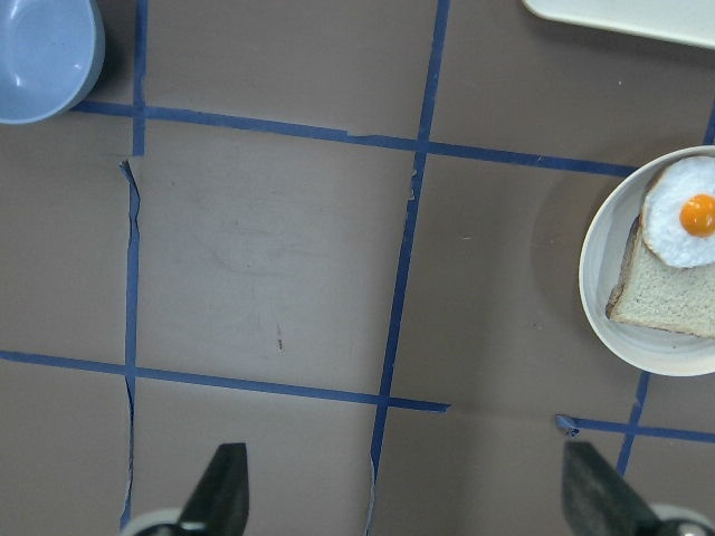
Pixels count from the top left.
left shift needed to align gripper with the fried egg? Write 1 for yes and 0 for no. 0
Distance between end-effector fingertips and the bread (inches)? Round it. 15
What's the image-vertical offset of the fried egg from the gripper's line in the wrist camera (inches)? Round it. 3 up
